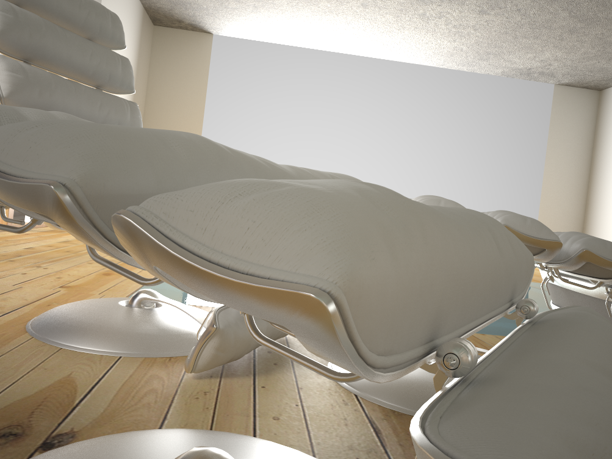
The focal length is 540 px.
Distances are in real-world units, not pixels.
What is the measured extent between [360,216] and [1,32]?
1413 mm

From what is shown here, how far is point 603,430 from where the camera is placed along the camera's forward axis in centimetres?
24

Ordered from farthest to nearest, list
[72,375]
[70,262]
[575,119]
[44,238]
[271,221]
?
[575,119] > [44,238] > [70,262] > [72,375] > [271,221]

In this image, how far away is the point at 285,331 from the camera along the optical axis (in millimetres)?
354

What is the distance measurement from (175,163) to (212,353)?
828 mm

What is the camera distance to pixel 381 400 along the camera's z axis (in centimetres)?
112

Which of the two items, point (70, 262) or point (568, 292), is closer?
point (568, 292)

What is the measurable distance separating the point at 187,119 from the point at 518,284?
6593 mm

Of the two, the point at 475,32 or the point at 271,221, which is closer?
the point at 271,221

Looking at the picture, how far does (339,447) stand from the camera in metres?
0.89

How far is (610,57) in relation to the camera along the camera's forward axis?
5.93m

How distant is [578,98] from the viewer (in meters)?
7.24

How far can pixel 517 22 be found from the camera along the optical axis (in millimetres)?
5245

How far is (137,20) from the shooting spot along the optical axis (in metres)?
5.88

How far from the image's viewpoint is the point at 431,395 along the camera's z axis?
110 centimetres

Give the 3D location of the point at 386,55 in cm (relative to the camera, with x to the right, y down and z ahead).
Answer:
(102, -221, 680)

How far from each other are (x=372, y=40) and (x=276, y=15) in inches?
47.2

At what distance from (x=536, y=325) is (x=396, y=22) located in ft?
18.5

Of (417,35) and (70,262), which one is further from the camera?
(417,35)

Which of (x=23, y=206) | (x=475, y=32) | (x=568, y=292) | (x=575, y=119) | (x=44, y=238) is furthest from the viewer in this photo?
(x=575, y=119)

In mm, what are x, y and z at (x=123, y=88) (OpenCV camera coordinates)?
(-606, -467, 1785)

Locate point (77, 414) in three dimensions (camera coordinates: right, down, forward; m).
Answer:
(-0.37, 0.30, 0.89)

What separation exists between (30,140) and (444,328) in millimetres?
272
